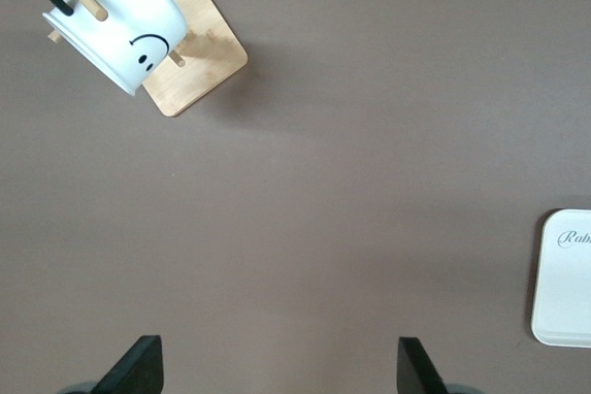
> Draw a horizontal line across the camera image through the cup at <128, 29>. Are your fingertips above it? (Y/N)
N
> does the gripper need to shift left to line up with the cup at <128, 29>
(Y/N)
Y
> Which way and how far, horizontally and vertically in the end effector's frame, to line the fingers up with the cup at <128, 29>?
left by 14.1 centimeters, up by 19.8 centimeters
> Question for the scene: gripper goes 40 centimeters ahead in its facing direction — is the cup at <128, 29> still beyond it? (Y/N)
N
